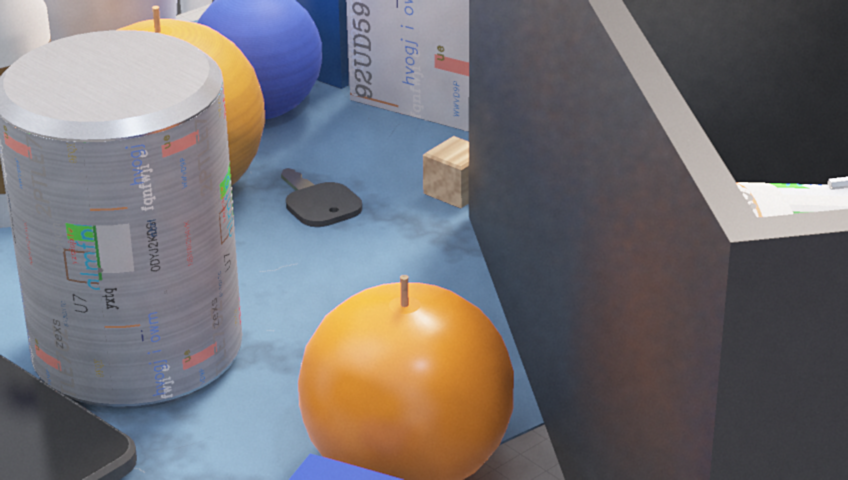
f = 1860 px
Query: Check whether the cube at (448, 172) lies at a greater depth than the can at (122, 216). (yes/no)
Result: Yes.
Query: How far does the key at (320, 201) lie from the point of view of this shot?
Result: 741 mm.
Query: Is pixel (814, 349) in front of the ball at (272, 46), as seen from the camera? (yes/no)
Result: Yes.
Query: How far apart, point to point, are pixel (215, 181) and the cube at (448, 172)?
Result: 152 mm.
Query: As seen in the photo, which lies farther from the camera: pixel (127, 91) or pixel (773, 275)?
Result: Pixel (127, 91).
Query: How far away from the viewer does pixel (621, 405) sit?
Result: 507 mm.
